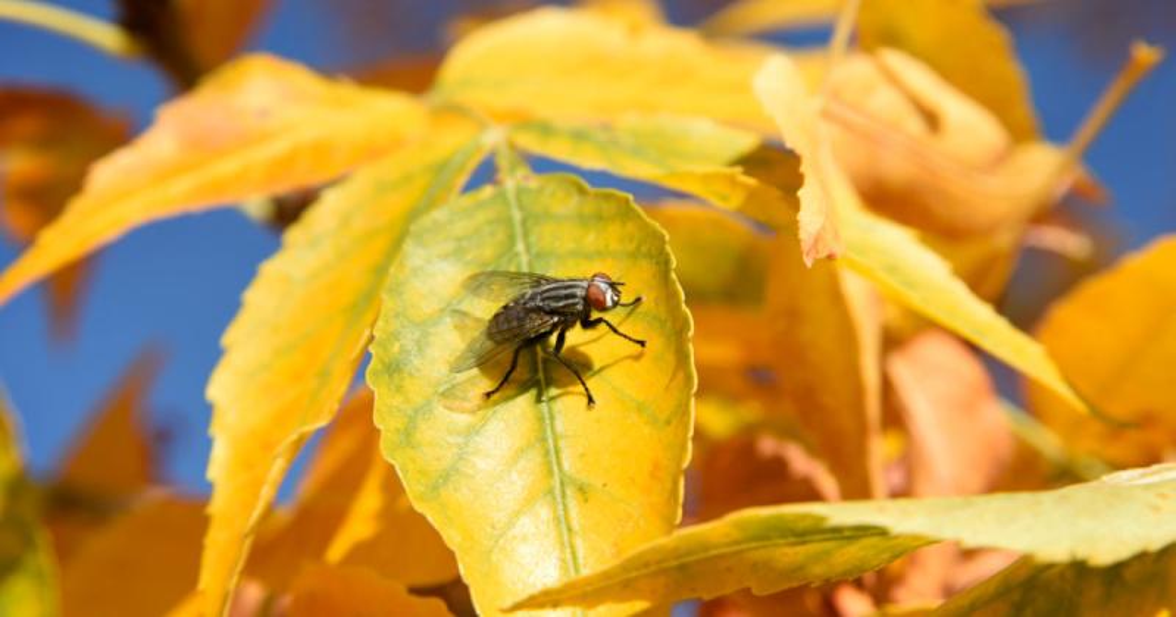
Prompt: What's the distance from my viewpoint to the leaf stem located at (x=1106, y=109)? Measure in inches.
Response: 6.1

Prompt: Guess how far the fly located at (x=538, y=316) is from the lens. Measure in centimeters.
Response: 13.3

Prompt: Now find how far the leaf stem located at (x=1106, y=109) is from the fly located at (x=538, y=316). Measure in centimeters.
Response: 5.0

